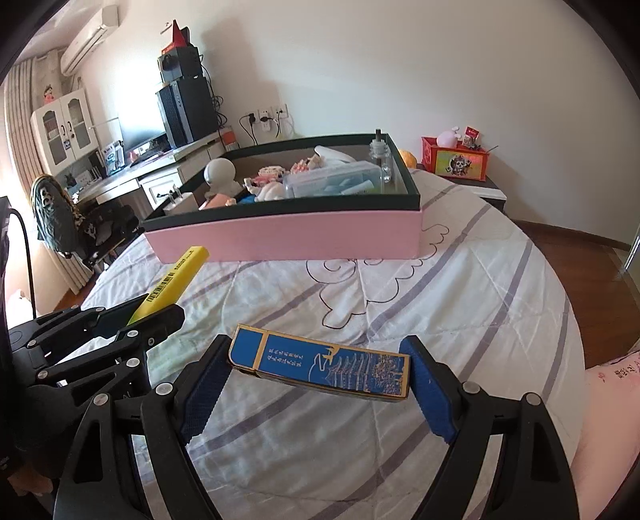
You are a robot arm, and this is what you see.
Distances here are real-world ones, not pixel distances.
| pixel (398,167)–pixel (169,294) distance | 24.9 cm |
| distance camera to pixel (398,167) | 24.0 cm |
| measured depth of pixel (426,146) | 104.1 cm |
| measured depth of pixel (280,464) | 9.9 cm |
| camera range to pixel (169,294) | 15.2 cm |
